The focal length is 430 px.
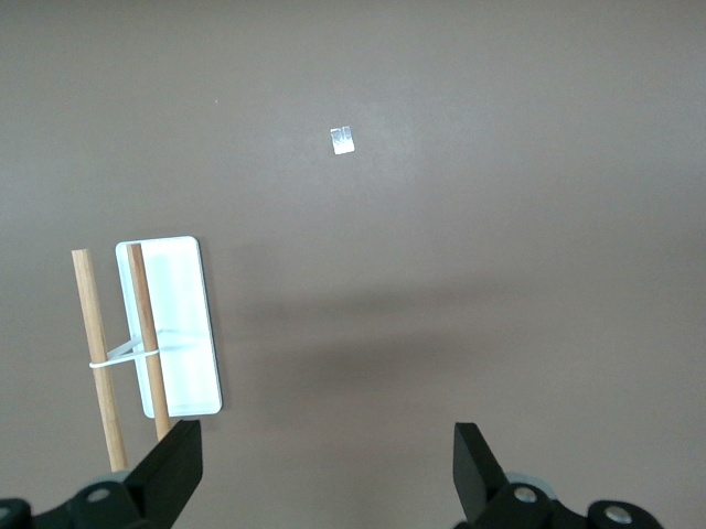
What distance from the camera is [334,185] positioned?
52.8 centimetres

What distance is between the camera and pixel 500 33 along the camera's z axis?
49.8 cm

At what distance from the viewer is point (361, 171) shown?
52.5cm

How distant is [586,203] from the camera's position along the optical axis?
1.719 ft

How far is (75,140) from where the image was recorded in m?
0.53

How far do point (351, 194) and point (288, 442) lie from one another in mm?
343

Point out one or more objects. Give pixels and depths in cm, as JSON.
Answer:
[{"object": "white tray", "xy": [172, 324], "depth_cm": 55.5}]

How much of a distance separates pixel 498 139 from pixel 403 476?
46.0cm

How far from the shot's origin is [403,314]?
0.55 metres

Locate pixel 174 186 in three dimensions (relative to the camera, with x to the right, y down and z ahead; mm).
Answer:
(-227, -103, 533)

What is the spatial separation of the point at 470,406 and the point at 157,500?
1.666 ft

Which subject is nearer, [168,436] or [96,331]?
[168,436]

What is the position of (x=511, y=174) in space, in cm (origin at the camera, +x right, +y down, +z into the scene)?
(18.9, -11.6, 52.1)

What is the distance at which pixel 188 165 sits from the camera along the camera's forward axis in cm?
52.9

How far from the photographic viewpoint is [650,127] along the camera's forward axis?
0.51 metres

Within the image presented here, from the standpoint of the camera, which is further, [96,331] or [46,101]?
[46,101]

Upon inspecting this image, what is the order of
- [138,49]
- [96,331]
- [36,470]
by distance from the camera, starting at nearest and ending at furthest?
1. [96,331]
2. [138,49]
3. [36,470]

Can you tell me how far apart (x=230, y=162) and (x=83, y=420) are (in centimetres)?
40.8
